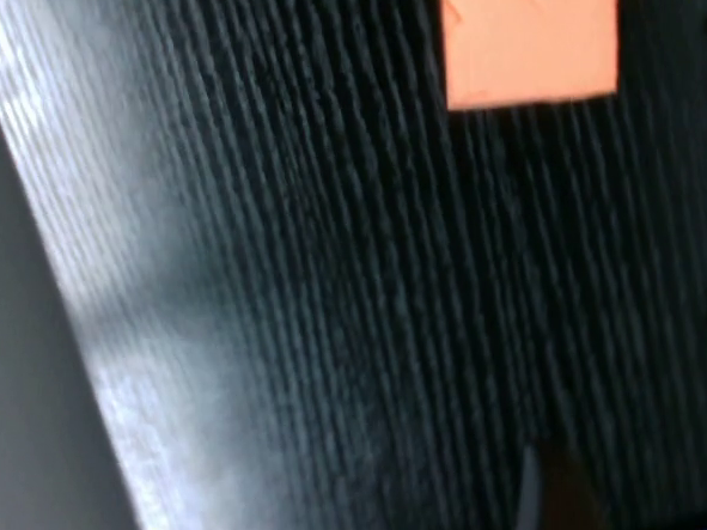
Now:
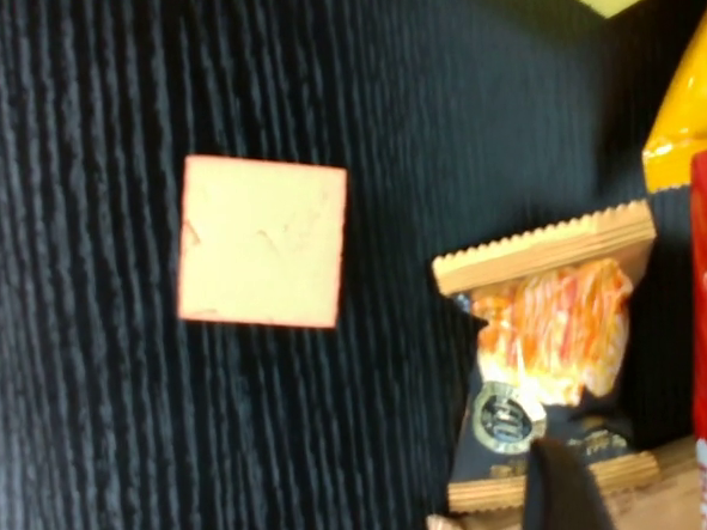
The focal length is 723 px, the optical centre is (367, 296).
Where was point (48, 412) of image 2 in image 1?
[335, 229]
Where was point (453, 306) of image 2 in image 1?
out of view
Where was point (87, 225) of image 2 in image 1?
[344, 41]
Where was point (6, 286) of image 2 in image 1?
[282, 115]
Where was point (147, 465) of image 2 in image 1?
[429, 272]
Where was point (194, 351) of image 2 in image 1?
[459, 155]
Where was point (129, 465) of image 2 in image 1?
[412, 273]
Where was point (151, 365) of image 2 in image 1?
[420, 174]
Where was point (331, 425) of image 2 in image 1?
[610, 216]
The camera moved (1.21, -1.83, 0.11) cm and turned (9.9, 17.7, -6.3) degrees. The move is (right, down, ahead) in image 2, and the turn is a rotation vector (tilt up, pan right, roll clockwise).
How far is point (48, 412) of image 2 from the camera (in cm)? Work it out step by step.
Same point in image 1: (335, 229)
Lens distortion: small
With the camera's turn undone = (335, 229) rotated by (-9.9, -17.7, 6.3) degrees = (102, 339)
Parallax in y = 339 − 412 = -73 px
Pixels from centre = 339 − 296 = 43 px
Depth = (focal length × move down − pixels from centre × move ahead) / parallax = (723 × (-1.83) − 43 × 0.11) / (-73) = (-1323.09 − 4.73) / (-73) = -1327.82 / (-73) = 18.2 cm
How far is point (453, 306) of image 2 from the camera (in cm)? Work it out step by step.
Same point in image 1: out of view, so can't triangulate
Depth by eye ≈ 20.2 cm
